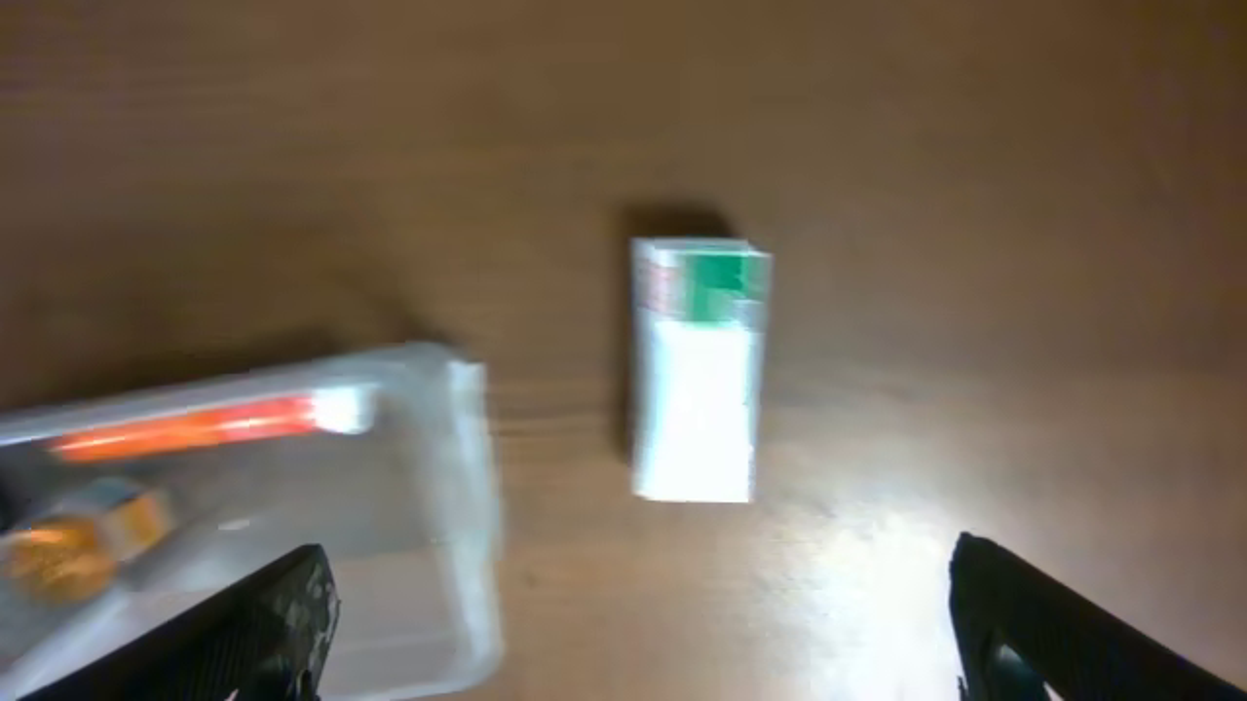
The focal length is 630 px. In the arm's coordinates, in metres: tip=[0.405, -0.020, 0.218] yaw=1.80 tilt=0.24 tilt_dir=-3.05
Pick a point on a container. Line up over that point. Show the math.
Container: at (357, 476)
Spot straight below the gripper: (605, 332)
Gap right in the picture ≈ -0.130 m
Gap up in the picture ≈ -0.076 m
Picture right, in the arm's axes = (cos(yaw), sin(yaw)) = (cos(1.80), sin(1.80)) = (-0.227, 0.974)
Picture up, in the arm's axes = (-sin(yaw), cos(yaw)) = (-0.974, -0.227)
Move = gap right · picture right + gap up · picture up = -0.130 · (-0.227, 0.974) + (-0.076) · (-0.974, -0.227) = (0.104, -0.109) m
Goal = tip + move = (0.405, -0.020) + (0.104, -0.109) = (0.509, -0.129) m
Distance to move = √(0.104² + (-0.109)²) = 0.151 m
Lined up already (within 0.02 m)? 0.151 ≥ 0.02, so no
